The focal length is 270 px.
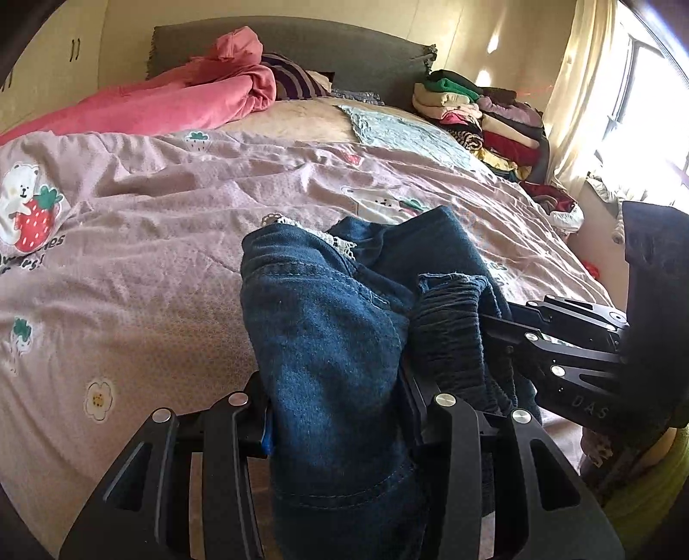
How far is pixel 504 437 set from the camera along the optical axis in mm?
61

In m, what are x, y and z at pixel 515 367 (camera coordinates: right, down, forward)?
(0.088, 0.042, 0.108)

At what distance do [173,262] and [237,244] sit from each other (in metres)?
0.064

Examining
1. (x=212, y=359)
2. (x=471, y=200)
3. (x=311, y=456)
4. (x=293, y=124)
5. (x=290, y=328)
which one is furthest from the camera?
(x=293, y=124)

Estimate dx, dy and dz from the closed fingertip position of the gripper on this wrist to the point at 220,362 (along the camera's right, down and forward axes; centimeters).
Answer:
(-8.3, 1.9, 3.3)

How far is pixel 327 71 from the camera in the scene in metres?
1.391

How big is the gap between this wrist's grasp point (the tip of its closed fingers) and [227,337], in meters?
0.095

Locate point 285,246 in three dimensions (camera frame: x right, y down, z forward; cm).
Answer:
(-2.8, -1.8, 12.7)

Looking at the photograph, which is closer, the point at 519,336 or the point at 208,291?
the point at 519,336

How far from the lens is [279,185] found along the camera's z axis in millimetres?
315

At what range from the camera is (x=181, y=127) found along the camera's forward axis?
0.437 metres

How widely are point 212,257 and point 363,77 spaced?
1906mm

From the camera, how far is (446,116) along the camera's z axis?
1.300 metres

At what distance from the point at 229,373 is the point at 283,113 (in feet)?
3.055

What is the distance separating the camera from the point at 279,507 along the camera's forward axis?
6.5 cm

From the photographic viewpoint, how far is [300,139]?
22.11 inches

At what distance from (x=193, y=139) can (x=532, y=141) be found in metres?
1.962

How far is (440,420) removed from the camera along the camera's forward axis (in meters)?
0.070

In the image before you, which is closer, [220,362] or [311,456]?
[311,456]

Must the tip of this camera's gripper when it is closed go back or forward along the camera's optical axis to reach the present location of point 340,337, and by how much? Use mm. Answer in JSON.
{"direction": "back", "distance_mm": 33}

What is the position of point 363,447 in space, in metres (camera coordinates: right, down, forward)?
(0.008, 0.057, 0.080)

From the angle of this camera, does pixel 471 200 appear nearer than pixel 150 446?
No

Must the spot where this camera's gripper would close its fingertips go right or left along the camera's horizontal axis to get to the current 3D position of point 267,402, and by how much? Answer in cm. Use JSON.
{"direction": "left", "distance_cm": 2.4}

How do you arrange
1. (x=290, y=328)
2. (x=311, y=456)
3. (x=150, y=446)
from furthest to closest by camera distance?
(x=290, y=328)
(x=311, y=456)
(x=150, y=446)

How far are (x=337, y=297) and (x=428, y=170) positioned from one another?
0.510m

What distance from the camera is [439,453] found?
2.44 inches

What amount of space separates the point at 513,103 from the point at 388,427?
7.002 ft
